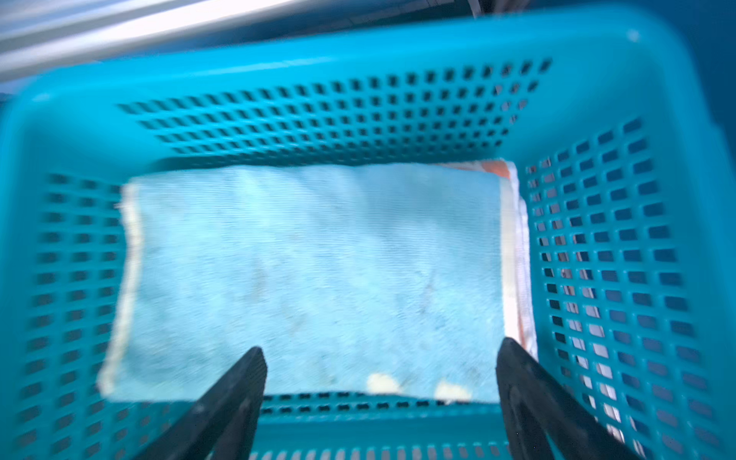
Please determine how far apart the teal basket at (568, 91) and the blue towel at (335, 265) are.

About 16.9cm.

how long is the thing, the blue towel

About 24.2cm.

